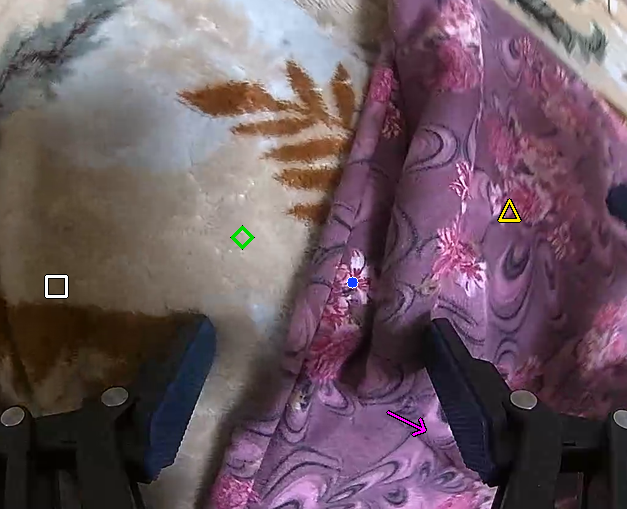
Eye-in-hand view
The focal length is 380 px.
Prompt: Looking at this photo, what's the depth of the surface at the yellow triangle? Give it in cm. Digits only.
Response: 14.4

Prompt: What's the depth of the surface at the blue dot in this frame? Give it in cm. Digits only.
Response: 12.1

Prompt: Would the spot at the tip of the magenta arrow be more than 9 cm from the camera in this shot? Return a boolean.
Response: True

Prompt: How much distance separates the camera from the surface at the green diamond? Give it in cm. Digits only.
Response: 12.1

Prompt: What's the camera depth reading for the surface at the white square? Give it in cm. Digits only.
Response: 9.6

